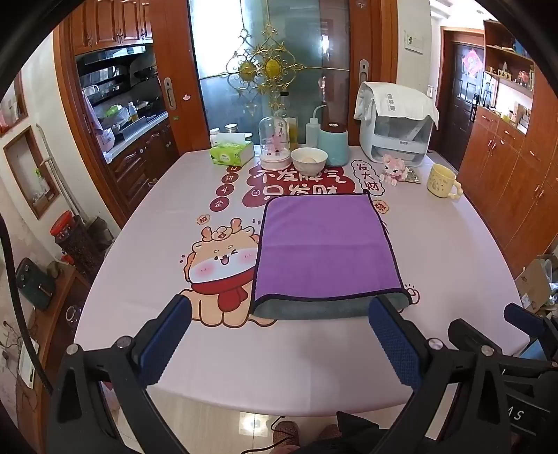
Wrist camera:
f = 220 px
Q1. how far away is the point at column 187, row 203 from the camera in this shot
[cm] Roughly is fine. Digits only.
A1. 59

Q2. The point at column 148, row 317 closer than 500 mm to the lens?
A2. yes

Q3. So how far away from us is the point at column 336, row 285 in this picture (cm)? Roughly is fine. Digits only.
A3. 38

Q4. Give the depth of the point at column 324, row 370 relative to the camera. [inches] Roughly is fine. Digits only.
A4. 11

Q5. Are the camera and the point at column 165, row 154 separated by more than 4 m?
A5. no

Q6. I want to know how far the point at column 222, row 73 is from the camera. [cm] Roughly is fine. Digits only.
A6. 65

